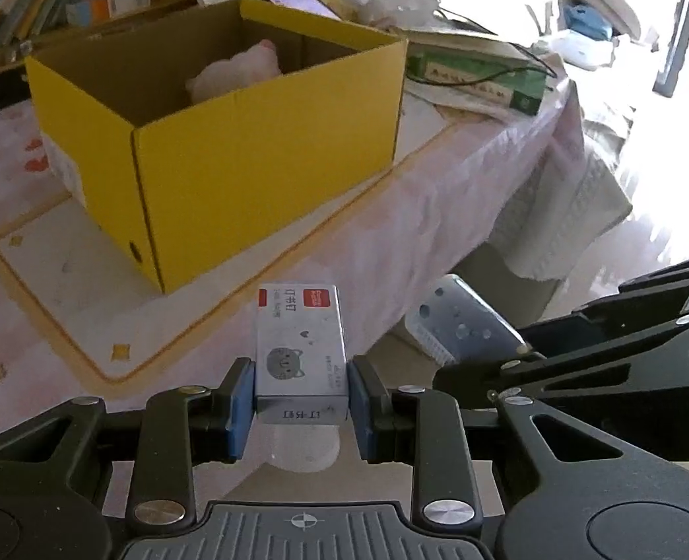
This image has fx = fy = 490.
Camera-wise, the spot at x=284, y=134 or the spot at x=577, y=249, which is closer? the spot at x=284, y=134
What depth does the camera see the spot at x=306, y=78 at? 11 inches
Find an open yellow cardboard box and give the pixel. x=225, y=137
